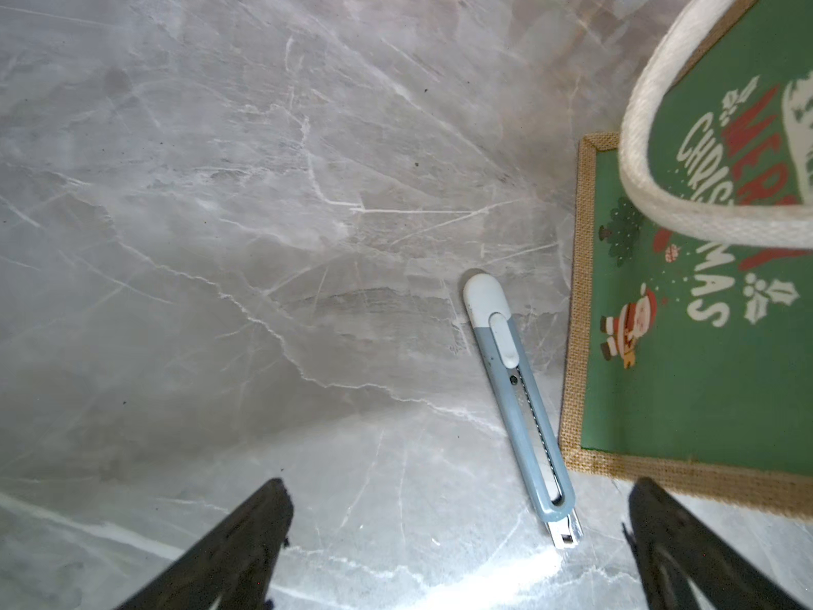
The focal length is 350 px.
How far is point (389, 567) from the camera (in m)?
0.183
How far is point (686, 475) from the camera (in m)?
0.156
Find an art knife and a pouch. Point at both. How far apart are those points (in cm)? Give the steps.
Art knife: pixel (520, 400), depth ≈ 21.9 cm
Pouch: pixel (767, 346), depth ≈ 13.5 cm
Offset in the image plane ≈ 9.2 cm
Depth offset = 21.9 - 13.5 = 8.4 cm
Straight-line distance = √(offset in the image plane² + depth offset²) = √(9.2² + 8.4²) = 12.5 cm
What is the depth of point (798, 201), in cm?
13.1
